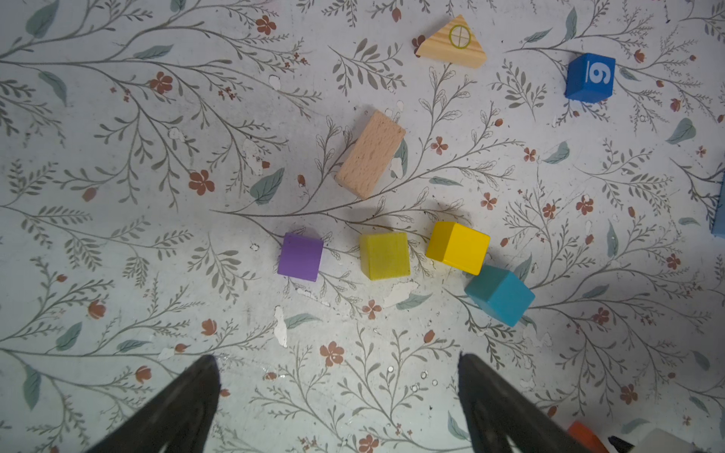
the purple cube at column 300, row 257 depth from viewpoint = 19.0 cm
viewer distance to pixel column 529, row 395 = 22.6 cm
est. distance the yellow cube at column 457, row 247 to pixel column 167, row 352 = 23.1 cm
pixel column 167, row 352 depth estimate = 19.6 cm
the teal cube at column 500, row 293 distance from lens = 19.2 cm
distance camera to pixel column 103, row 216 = 19.1 cm
